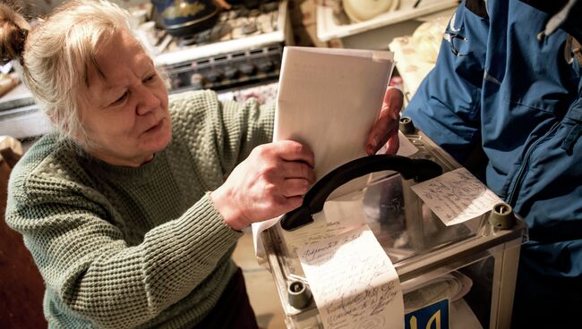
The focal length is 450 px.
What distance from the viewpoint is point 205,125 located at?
39.8 inches

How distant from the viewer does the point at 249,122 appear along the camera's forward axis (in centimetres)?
101

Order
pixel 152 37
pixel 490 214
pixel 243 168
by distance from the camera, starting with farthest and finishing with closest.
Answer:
pixel 152 37
pixel 243 168
pixel 490 214

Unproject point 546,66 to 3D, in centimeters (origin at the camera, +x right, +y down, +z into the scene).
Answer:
(36, -14, 63)

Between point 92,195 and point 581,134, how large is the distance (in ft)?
2.56

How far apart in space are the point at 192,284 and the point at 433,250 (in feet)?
1.31

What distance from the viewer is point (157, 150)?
2.97ft

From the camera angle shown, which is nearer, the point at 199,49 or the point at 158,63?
the point at 158,63

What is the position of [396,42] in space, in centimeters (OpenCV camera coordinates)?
(36, -42, 154)

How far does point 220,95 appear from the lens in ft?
6.14

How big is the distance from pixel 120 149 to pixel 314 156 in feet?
1.48

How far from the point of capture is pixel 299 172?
592 millimetres

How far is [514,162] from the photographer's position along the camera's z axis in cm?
69

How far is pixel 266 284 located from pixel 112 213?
3.39 feet

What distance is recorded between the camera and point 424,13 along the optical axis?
164 centimetres

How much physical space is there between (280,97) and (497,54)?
1.26 feet

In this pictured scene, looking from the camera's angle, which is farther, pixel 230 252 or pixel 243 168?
pixel 230 252

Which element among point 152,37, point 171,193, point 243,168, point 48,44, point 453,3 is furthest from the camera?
point 152,37

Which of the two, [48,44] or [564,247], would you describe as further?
[48,44]

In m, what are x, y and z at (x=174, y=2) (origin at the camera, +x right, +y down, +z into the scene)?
(-0.48, -0.67, 1.84)

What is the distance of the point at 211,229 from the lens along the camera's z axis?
69 cm

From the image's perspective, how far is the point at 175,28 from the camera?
1828 millimetres

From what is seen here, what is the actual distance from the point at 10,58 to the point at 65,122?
0.15 meters
